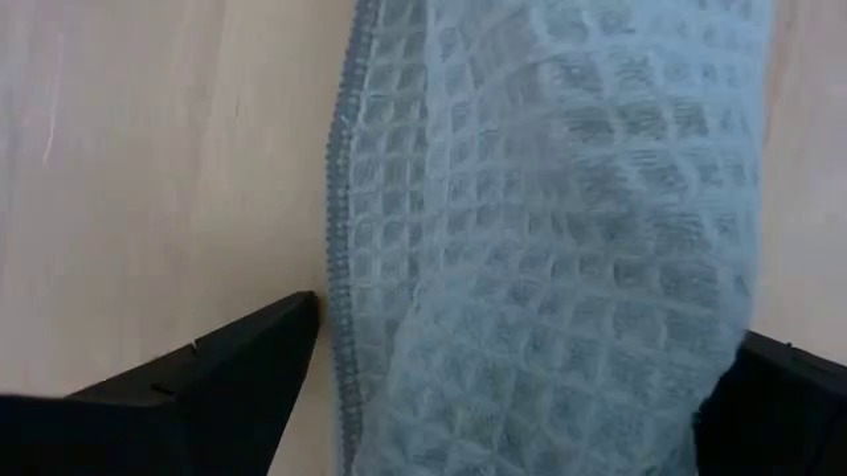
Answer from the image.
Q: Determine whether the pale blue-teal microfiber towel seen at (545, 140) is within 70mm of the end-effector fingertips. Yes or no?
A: yes
